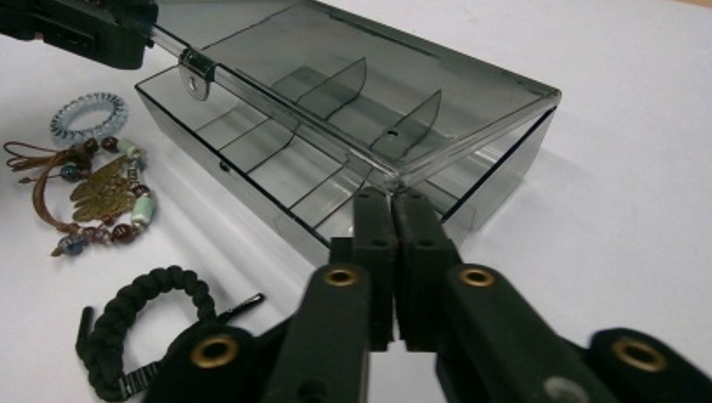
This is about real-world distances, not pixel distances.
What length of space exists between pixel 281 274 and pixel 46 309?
0.11m

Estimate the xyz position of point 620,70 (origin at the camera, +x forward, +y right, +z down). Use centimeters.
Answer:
(26.1, 18.2, -9.0)

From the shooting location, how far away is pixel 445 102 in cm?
21.6

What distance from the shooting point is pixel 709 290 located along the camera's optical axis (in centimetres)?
15.8

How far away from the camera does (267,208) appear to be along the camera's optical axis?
15.9cm

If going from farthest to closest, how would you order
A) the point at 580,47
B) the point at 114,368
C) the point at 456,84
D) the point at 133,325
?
the point at 580,47
the point at 456,84
the point at 133,325
the point at 114,368

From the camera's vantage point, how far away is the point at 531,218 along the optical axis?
18.7 centimetres

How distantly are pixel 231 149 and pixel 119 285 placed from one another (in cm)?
8.5

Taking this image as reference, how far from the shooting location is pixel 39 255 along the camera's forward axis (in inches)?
7.63

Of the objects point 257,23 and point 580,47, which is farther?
point 580,47

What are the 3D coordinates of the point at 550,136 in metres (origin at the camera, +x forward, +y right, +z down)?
(0.223, 0.114, -0.038)

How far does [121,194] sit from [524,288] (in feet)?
0.71

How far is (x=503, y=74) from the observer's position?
0.613ft

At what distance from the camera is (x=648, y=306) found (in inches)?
6.12

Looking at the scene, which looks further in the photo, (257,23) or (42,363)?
(257,23)

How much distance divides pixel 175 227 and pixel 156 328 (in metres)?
0.06

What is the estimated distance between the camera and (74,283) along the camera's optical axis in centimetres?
18.2
